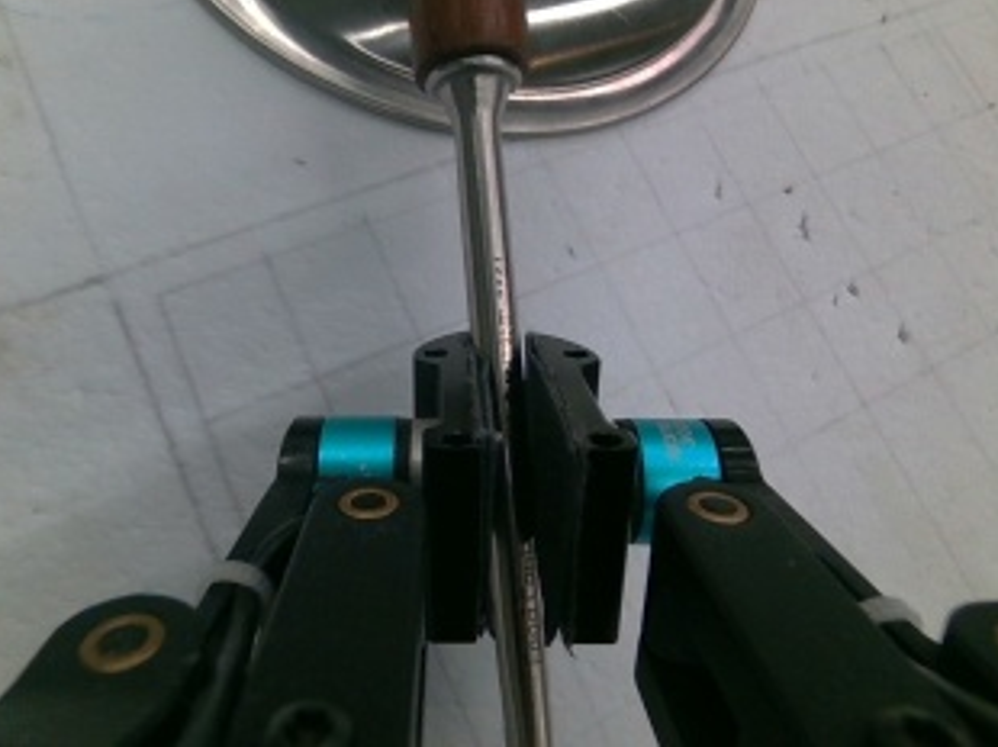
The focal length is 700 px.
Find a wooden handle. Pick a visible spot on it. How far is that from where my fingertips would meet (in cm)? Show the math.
Where the fingertips would meet: pixel (491, 407), depth ≈ 11.4 cm
Wooden handle: pixel (468, 11), depth ≈ 9.1 cm
Forward = object depth − fingertip depth = 9.1 − 11.4 = -2.3 cm
Right of the fingertips ≈ -0.5 cm
Down from the fingertips ≈ -5.3 cm
Straight-line distance = √(forward² + right² + down²) = √((-2.3)² + (-0.5)² + (-5.3)²) = 5.8 cm
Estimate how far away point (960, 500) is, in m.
0.139
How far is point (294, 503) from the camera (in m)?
0.077
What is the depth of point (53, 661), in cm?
5.3
